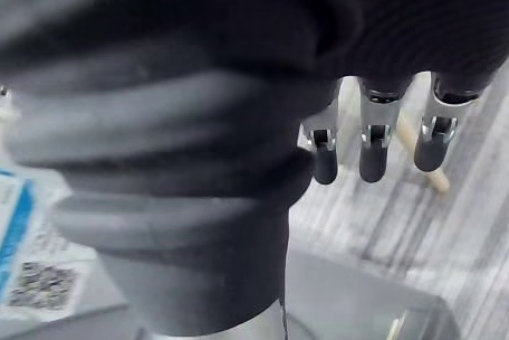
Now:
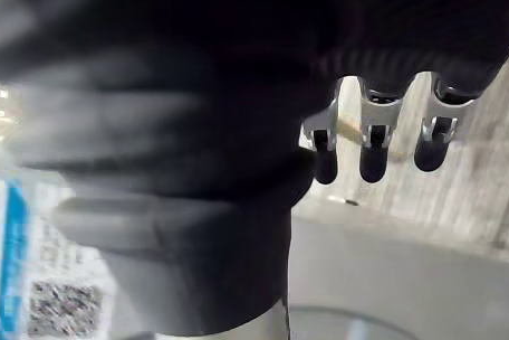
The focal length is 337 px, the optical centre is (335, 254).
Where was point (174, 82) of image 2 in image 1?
on the gripper
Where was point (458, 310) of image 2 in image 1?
[334, 307]
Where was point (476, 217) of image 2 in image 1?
[352, 231]
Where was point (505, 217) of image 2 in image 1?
[373, 235]
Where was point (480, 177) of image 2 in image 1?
[358, 200]
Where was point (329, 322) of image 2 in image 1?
hidden
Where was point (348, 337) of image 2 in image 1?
hidden
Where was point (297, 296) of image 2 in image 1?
hidden
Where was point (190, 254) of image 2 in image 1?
on the gripper
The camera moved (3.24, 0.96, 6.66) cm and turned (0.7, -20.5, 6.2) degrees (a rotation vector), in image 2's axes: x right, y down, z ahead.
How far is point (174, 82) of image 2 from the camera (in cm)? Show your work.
In image 1: it moves with the camera, so can't triangulate
Estimated depth ~ 4.0 cm
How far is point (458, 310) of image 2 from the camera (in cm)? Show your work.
In image 1: (334, 307)
Lens distortion: small
With the camera's turn undone = (334, 307) rotated by (-0.7, 20.5, -6.2) degrees = (466, 308)
Disparity in x = 466 - 458 = 8 px, too small to triangulate
Estimated depth ~ 22.6 cm
